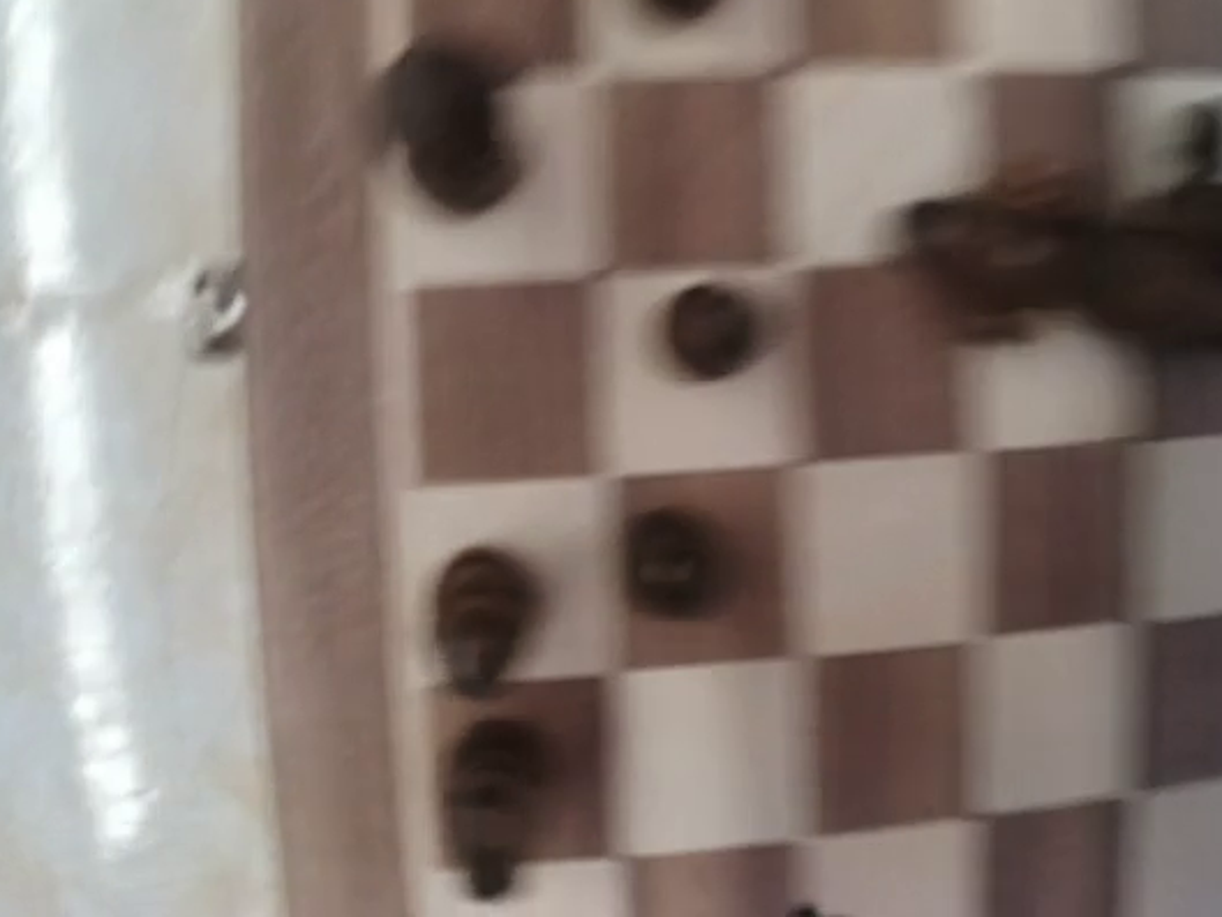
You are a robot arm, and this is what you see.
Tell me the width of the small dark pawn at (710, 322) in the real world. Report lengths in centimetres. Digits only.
1.5
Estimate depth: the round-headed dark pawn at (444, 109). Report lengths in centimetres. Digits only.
12.5
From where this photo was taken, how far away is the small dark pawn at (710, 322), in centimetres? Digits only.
17.2
